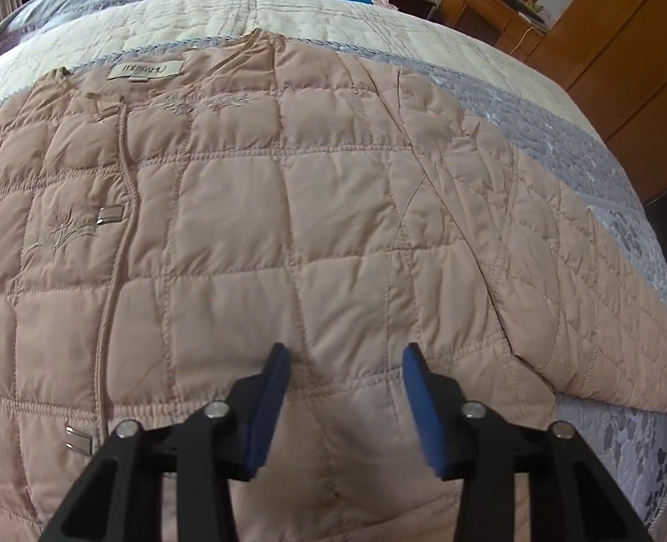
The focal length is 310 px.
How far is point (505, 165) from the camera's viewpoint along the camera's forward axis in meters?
0.204

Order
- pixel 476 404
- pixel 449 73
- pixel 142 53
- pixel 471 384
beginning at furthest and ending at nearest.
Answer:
pixel 449 73
pixel 142 53
pixel 471 384
pixel 476 404

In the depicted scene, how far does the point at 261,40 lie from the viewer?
0.198m

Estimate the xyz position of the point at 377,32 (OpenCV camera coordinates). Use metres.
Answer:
(0.044, -0.257, 0.258)

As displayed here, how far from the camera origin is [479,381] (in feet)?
0.426

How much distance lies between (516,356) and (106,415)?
195mm

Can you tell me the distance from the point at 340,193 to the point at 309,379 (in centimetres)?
9.1

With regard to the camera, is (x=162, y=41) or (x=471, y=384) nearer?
(x=471, y=384)

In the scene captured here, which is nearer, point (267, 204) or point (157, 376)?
point (157, 376)

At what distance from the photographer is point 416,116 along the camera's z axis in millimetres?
197

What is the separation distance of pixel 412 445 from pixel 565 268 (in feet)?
0.494

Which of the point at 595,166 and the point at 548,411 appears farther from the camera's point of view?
the point at 595,166

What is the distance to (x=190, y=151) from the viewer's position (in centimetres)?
14.5

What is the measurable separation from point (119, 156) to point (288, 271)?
0.119 metres

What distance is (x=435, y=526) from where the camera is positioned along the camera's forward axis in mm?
98

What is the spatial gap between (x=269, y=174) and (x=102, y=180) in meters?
0.094

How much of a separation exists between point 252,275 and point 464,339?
0.103m

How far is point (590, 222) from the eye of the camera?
0.621ft

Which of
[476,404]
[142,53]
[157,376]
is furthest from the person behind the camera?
[142,53]

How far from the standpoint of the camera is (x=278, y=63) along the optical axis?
0.624 ft

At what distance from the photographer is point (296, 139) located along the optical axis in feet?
0.534

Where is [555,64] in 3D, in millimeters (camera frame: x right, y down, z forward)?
(1127, -1081, 1018)

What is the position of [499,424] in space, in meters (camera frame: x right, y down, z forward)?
(0.044, 0.041, 0.067)
